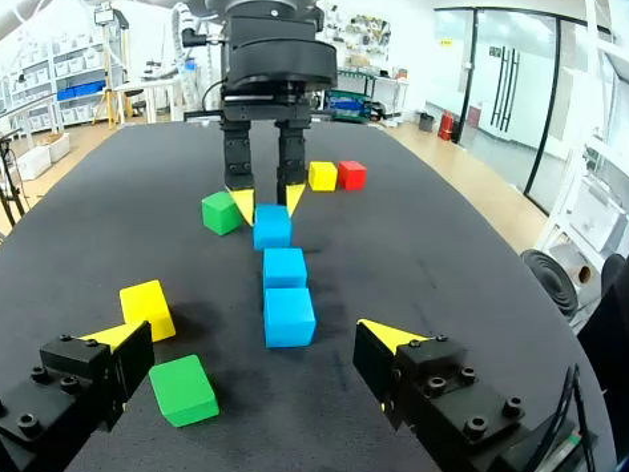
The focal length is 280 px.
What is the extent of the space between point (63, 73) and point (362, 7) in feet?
16.154

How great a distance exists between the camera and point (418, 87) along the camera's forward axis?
14.077 ft

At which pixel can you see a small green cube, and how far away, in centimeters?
(182, 390), 11.6 centimeters

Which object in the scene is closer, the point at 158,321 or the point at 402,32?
the point at 158,321

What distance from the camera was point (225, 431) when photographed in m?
0.127

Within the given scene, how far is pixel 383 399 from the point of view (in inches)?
3.15

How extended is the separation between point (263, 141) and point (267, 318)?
41.3cm

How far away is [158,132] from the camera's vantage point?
1.678ft

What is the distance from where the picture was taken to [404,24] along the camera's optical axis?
361.2cm

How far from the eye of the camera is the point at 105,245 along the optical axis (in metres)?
0.225

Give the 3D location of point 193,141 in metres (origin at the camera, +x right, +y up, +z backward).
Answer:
(-0.223, 0.179, -0.472)

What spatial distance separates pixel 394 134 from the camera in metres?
3.674

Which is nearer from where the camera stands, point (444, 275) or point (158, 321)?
point (158, 321)

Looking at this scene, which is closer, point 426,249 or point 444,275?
point 444,275

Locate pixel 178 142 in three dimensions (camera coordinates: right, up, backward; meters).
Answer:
(-0.251, 0.177, -0.464)

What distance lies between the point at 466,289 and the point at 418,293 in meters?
0.062

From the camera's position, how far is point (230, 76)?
163 millimetres

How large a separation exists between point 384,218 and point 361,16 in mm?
4753
